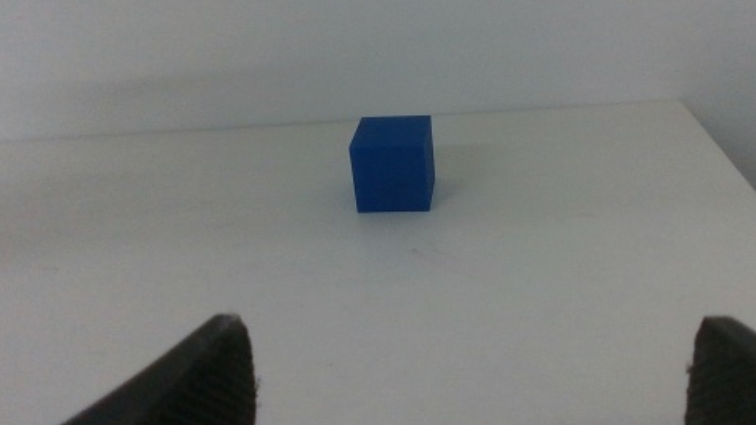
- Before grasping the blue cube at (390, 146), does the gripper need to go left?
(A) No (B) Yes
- B
